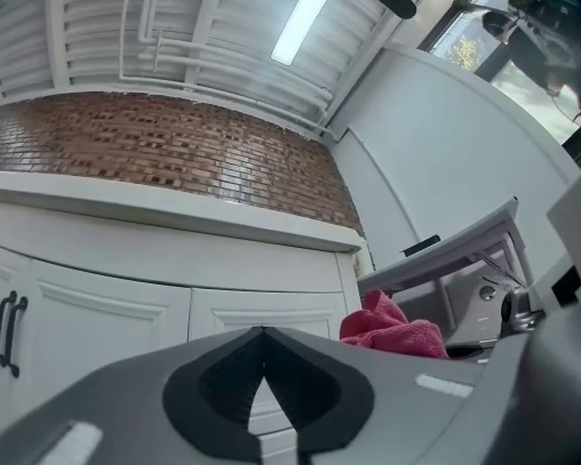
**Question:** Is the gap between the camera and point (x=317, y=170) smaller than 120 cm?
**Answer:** no

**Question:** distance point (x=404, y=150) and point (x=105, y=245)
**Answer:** 180 cm

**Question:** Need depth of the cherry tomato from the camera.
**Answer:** This image doesn't seem to have a cherry tomato in it.

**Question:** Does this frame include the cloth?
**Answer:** yes

